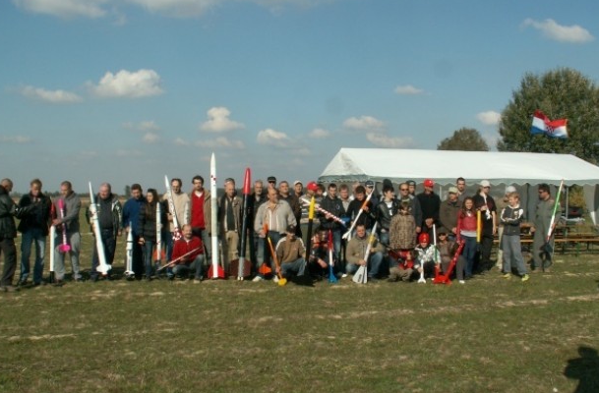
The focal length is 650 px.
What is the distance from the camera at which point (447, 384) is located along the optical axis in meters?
5.43

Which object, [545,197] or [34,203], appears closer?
[34,203]

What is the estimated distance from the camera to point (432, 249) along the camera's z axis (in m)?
11.2

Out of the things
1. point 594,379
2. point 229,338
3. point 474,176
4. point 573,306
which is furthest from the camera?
point 474,176

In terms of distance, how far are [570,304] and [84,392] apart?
6710mm

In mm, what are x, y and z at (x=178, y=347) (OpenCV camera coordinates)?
(-1218, 1520, 6515)

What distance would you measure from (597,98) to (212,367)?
38932 millimetres

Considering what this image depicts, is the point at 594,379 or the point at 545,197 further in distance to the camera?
the point at 545,197

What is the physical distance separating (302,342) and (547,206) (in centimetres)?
782

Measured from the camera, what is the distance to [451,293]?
9828mm

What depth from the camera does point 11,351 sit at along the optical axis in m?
6.38

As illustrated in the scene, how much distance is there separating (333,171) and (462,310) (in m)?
9.67

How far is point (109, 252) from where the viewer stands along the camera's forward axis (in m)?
11.0

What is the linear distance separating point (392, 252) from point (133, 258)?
441 cm

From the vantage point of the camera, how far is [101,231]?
36.0ft

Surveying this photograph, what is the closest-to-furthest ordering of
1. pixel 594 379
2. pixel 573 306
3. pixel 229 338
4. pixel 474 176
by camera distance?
pixel 594 379, pixel 229 338, pixel 573 306, pixel 474 176

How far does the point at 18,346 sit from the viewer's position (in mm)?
6559

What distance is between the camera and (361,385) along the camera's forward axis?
17.6 ft

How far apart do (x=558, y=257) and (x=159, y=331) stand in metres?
10.7

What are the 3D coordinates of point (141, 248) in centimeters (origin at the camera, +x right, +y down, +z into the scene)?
(-271, 88, 1109)

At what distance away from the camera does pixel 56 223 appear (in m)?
10.5

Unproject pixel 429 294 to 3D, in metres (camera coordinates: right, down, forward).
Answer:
(1.94, 1.47, 9.67)

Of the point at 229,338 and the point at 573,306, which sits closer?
the point at 229,338
